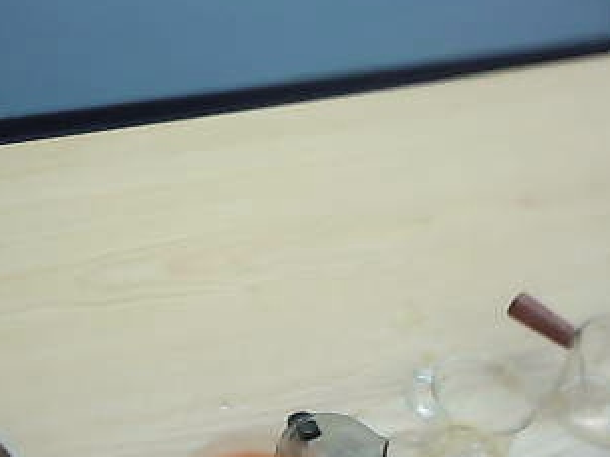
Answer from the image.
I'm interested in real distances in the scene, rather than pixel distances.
### I'd like to know the distance between the point at (202, 373) and the point at (13, 321).
0.139 meters

### Find the distance between the point at (433, 133) and the camera.
0.845 meters

### How far does the camera sit from the point at (202, 373)?
0.603 meters

